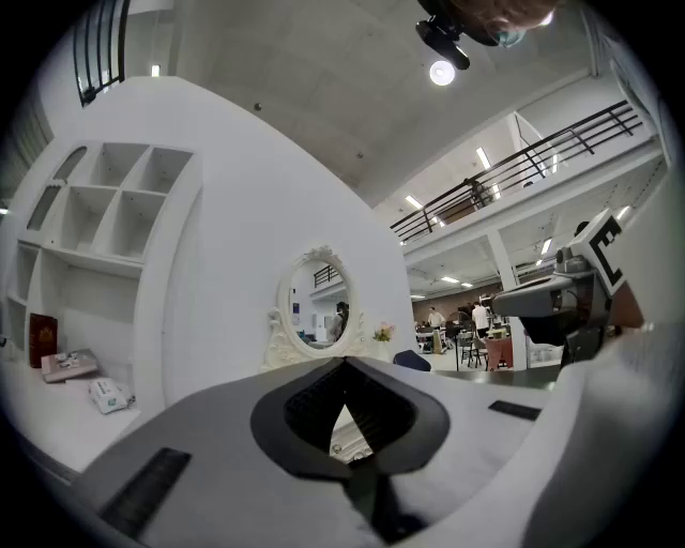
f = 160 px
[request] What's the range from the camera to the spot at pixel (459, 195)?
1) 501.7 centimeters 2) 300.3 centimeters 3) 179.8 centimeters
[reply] 2
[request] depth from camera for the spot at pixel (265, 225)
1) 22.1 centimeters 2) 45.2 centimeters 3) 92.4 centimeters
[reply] 3
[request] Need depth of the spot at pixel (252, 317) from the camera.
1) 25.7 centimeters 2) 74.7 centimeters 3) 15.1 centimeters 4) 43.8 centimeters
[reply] 2
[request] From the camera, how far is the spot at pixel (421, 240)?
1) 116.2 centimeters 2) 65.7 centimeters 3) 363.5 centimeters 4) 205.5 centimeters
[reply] 3
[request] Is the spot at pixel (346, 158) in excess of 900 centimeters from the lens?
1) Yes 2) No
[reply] 2
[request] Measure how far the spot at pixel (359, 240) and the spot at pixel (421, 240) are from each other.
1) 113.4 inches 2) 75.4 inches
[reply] 1
